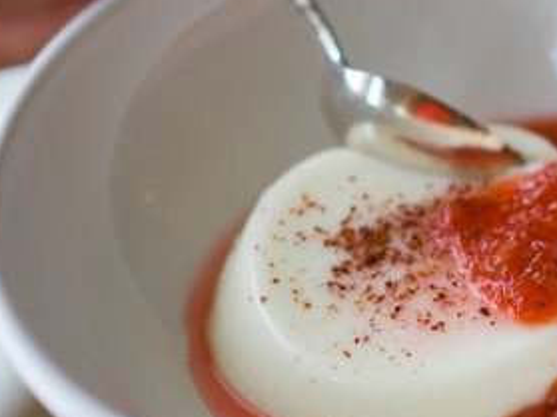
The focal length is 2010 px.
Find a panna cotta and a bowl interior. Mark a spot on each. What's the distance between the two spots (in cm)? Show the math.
Panna cotta: at (376, 316), depth ≈ 36.8 cm
Bowl interior: at (398, 10), depth ≈ 43.6 cm
Difference in the image plane ≈ 5.8 cm
Depth difference = 43.6 − 36.8 = 6.8 cm
Straight-line distance = √(difference in the image plane² + depth difference²) = √(5.8² + 6.8²) = 8.9 cm
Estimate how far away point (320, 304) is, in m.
0.371
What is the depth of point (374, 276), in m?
0.375
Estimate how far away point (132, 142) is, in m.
0.396
